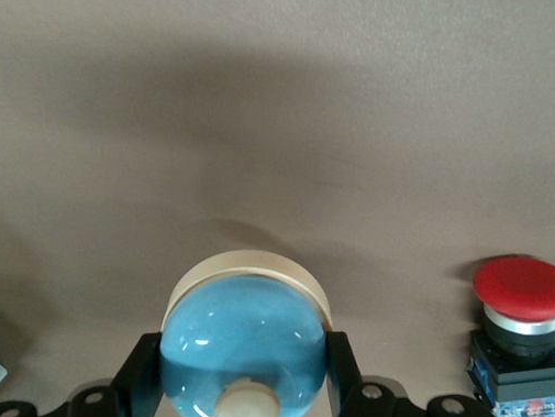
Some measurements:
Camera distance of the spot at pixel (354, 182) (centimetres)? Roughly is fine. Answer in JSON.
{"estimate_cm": 18}
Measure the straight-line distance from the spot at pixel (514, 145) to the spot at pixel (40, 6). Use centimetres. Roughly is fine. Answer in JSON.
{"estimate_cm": 19}
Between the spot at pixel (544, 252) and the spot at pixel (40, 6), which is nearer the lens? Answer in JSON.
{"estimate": "spot at pixel (40, 6)"}
